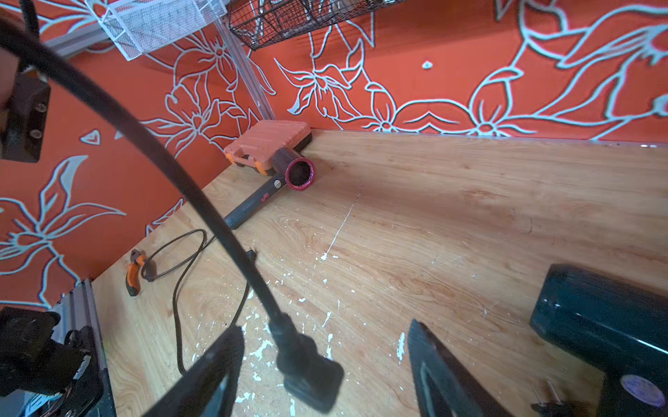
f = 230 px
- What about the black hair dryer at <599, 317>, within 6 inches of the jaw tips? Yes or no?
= no
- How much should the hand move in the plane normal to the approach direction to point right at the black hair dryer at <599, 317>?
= right 8.7 inches, down 2.9 inches
